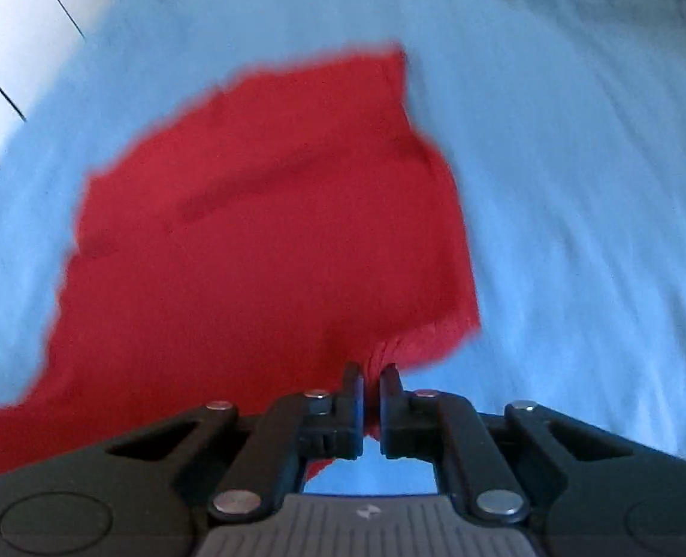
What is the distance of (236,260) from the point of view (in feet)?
1.208

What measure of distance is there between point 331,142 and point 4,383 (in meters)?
0.463

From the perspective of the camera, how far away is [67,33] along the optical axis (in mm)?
1288

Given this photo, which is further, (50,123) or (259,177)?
(50,123)

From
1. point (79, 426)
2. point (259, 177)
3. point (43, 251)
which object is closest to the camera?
point (79, 426)

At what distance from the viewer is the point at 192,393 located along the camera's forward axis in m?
0.317

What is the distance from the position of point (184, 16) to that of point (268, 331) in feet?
3.080

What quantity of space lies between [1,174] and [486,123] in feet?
3.177

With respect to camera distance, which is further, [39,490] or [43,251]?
[43,251]

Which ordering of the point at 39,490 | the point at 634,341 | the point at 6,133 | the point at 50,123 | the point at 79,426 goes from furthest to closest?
the point at 6,133
the point at 50,123
the point at 79,426
the point at 634,341
the point at 39,490

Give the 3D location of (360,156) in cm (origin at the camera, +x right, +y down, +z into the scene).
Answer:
(1.5, -11.0, 39.5)

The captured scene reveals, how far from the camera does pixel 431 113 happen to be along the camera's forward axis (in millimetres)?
408

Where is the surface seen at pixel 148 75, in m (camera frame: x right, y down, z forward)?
(-0.374, -0.384, 0.732)

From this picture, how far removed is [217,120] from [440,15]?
0.326 metres

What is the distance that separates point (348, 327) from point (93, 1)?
6.005 feet

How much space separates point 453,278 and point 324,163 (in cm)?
17.7

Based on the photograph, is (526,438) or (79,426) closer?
(526,438)

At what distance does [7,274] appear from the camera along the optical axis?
0.527 metres

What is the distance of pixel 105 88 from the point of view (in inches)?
31.02

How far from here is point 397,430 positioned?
0.308 ft

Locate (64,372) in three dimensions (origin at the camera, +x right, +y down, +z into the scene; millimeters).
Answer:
(-275, 90, 371)

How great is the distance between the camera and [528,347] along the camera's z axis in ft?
0.842

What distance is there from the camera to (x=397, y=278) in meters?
0.313
